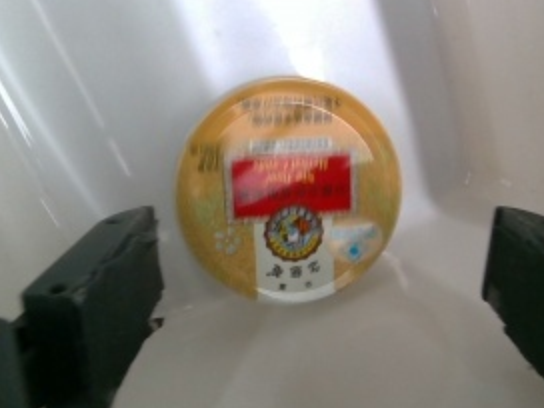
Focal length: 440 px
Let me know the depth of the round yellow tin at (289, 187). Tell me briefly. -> Estimated at 13.0 cm.
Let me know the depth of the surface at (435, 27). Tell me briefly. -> Estimated at 15.3 cm.
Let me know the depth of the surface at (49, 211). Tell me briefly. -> Estimated at 15.4 cm.
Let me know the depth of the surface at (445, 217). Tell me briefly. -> Estimated at 17.0 cm.
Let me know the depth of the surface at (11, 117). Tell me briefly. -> Estimated at 14.5 cm.
